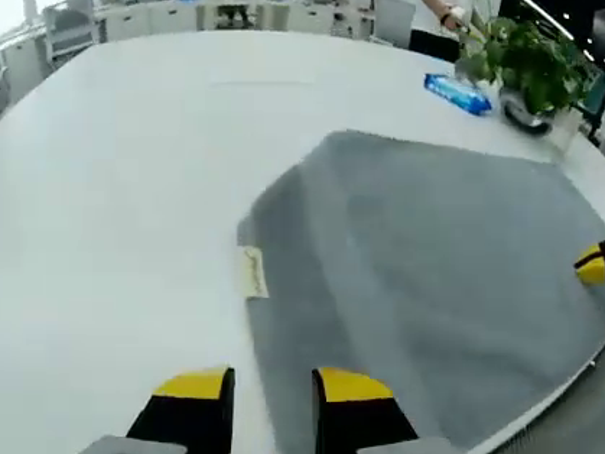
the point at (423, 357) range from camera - 19.0cm
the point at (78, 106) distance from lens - 41.0cm
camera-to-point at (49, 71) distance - 163.8cm
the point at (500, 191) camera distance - 37.2cm
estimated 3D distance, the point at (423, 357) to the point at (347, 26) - 396.8cm
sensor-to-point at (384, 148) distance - 38.2cm
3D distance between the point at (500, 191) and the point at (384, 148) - 18.4cm
